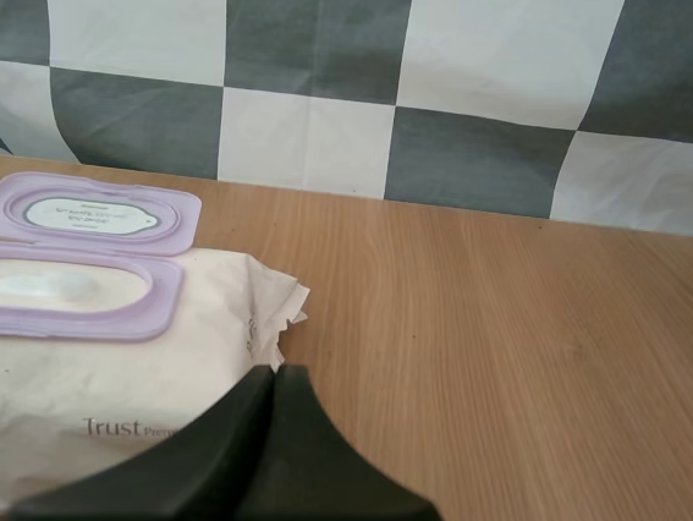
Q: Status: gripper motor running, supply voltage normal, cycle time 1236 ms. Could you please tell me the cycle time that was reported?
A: 1236 ms
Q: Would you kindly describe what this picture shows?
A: An open pack of wipes with a light purple plastic lid lies on a wood-grain surface in front of a grey and white checkered backdrop, with dark gripper fingers at the bottom.
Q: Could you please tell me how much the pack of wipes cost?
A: I can't tell from the photo.
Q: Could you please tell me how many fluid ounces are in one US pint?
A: 16 US fluid ounces
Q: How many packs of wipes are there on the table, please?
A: There is one pack of wipes.
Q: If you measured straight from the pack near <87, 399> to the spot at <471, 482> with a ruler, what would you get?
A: About 17.4 centimetres.
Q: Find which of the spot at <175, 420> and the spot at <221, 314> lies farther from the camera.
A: The spot at <221, 314>.
